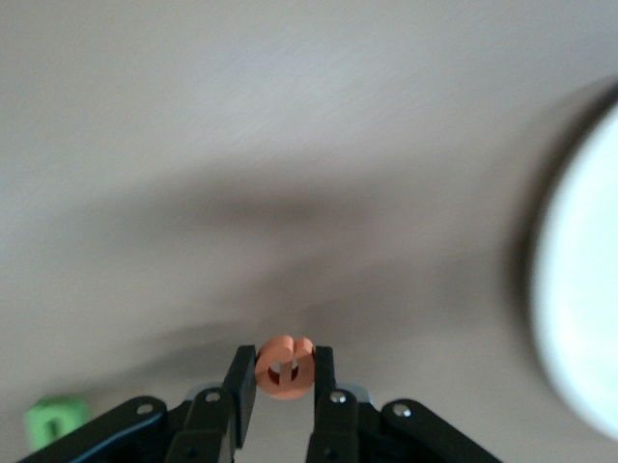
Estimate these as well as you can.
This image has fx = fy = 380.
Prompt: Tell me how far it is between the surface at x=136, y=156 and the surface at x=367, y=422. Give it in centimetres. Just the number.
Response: 14.2

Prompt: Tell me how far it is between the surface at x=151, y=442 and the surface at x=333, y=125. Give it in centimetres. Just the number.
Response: 13.6

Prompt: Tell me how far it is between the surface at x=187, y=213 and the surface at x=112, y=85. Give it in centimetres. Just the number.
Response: 6.3

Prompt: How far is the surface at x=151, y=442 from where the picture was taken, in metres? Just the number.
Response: 0.104

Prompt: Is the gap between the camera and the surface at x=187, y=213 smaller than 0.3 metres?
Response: Yes.

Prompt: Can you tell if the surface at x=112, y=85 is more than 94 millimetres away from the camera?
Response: Yes.

